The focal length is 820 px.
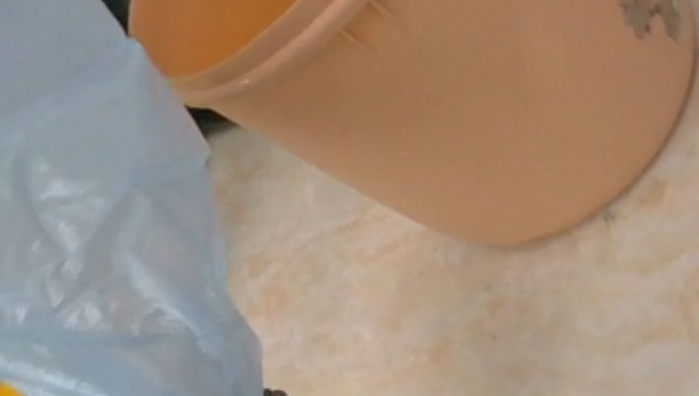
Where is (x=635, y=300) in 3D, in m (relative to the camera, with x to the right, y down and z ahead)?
(0.155, 0.057, 0.455)

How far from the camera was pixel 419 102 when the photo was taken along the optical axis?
38.5 cm

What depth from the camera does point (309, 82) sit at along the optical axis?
1.191 feet

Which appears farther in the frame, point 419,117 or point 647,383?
point 647,383

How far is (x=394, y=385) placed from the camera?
1.791ft

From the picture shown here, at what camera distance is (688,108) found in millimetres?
487

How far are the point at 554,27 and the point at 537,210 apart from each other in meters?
0.117

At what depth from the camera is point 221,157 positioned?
33.07 inches

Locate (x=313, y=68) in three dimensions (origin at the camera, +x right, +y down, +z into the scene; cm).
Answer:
(-1.6, -5.4, 35.7)

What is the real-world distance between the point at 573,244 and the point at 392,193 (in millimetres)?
118

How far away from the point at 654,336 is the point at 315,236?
0.305 metres

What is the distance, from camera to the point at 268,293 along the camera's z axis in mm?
686

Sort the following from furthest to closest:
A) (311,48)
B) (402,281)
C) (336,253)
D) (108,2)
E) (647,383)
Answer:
(108,2), (336,253), (402,281), (647,383), (311,48)

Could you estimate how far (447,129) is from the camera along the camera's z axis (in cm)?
40.3

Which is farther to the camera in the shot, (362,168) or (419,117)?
(362,168)

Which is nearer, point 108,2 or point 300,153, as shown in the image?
point 300,153

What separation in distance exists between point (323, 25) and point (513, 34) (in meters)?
0.094

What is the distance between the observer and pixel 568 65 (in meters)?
0.406

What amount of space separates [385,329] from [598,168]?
0.192 metres

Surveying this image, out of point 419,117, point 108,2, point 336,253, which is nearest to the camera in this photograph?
point 419,117

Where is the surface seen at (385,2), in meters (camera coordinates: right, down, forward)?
(0.014, -0.078, 0.343)

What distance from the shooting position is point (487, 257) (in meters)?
0.540

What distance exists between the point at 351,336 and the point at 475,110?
0.249m
